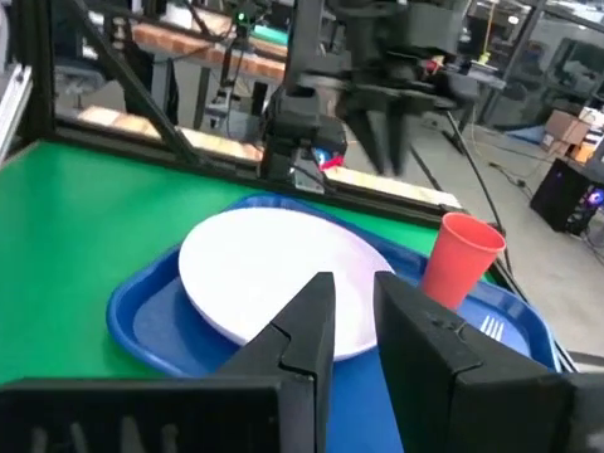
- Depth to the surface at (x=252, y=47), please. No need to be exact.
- about 167 cm
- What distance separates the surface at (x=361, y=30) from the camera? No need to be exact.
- about 35 cm
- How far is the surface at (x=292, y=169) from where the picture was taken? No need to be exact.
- about 69 cm
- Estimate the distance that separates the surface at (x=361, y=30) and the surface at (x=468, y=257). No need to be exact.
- about 28 cm
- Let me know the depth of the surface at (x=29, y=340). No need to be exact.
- about 34 cm
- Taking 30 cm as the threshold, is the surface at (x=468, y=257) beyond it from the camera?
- yes
